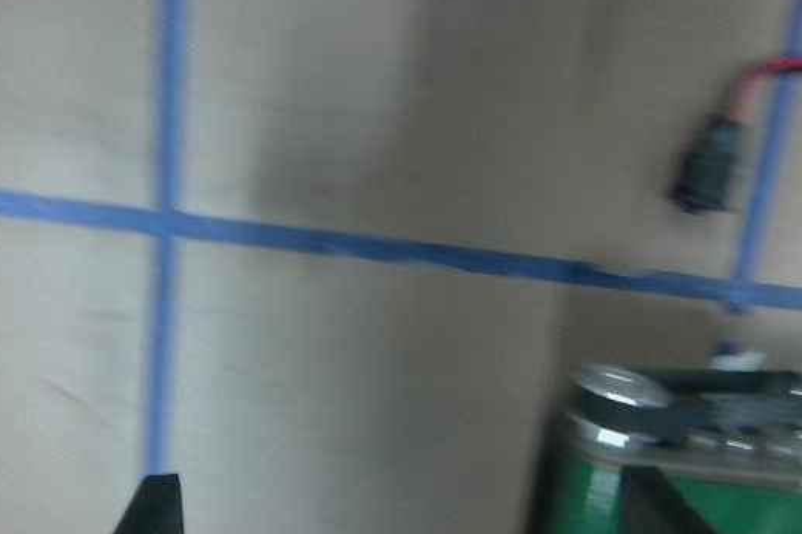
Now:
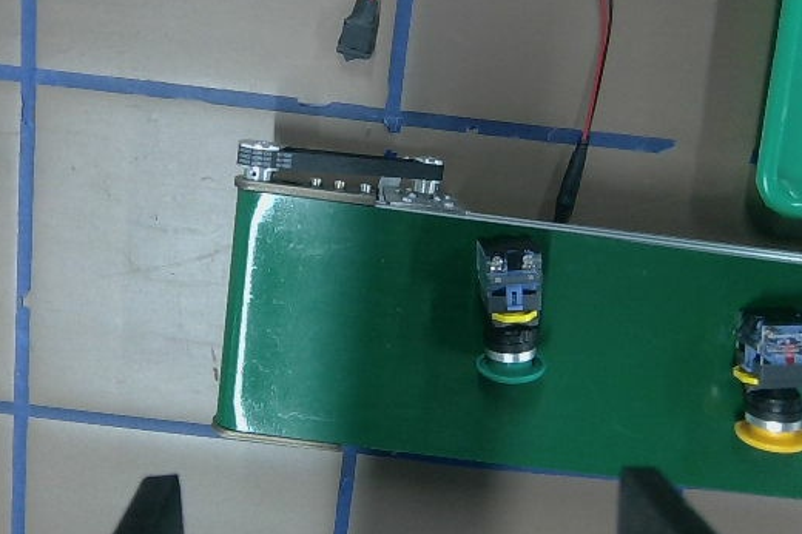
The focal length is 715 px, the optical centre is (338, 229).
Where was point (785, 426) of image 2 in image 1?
out of view
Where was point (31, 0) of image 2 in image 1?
[176, 105]
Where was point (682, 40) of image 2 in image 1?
out of view
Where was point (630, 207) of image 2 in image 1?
out of view
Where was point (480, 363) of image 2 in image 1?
out of view
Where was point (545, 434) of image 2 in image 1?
out of view
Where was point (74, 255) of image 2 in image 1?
[222, 497]
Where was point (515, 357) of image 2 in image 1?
out of view
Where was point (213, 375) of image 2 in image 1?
out of view
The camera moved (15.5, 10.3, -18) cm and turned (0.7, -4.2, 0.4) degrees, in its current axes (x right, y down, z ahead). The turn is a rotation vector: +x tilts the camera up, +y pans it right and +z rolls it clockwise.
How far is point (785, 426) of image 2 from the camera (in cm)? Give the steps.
Same point in image 1: out of view, so can't triangulate
Estimated depth ≈ 41.0 cm
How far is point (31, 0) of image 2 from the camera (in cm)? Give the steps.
Same point in image 1: (176, 105)
Lens distortion: small
Without the rotation = (176, 105) rotated by (-0.7, 4.2, -0.4) degrees = (230, 117)
Parallax in x = 230 - 31 = 199 px
Pixels from centre = 230 - 338 = -108 px
Depth = (focal length · move right - pixels from centre · move ahead) / parallax = (715 · 15.5 - (-108) · (-18)) / 199 = (11082.5 - 1944) / 199 = 9138.5 / 199 = 45.9 cm
